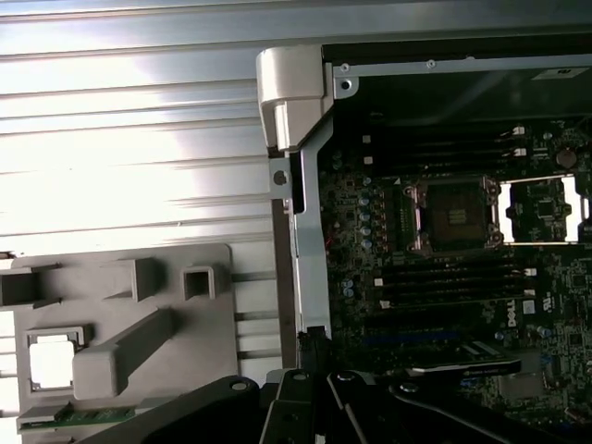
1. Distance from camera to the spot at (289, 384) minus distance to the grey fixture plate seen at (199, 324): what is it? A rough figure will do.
About -26 centimeters.
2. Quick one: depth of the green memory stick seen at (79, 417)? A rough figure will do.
About 35 centimeters.
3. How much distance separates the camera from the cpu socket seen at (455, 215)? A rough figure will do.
About 36 centimeters.
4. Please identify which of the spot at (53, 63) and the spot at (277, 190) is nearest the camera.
The spot at (277, 190).
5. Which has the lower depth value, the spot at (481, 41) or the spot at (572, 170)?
The spot at (481, 41).
